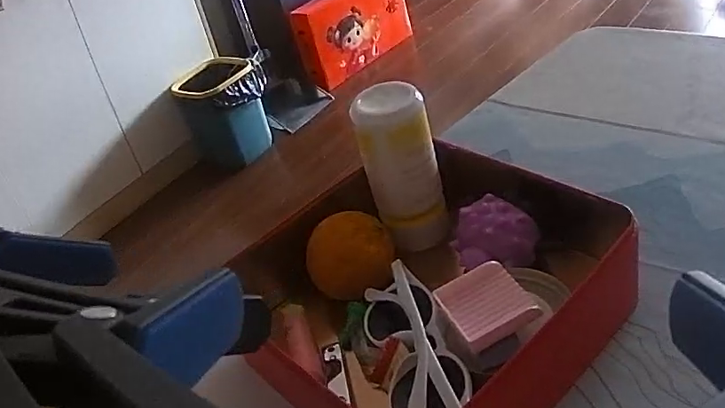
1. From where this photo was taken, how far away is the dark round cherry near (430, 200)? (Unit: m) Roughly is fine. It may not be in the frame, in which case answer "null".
null
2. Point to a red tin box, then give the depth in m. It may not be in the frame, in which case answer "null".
(563, 369), 0.32 m
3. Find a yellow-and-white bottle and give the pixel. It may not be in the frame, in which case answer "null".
(398, 165)
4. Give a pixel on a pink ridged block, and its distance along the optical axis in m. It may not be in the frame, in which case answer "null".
(483, 302), 0.32 m
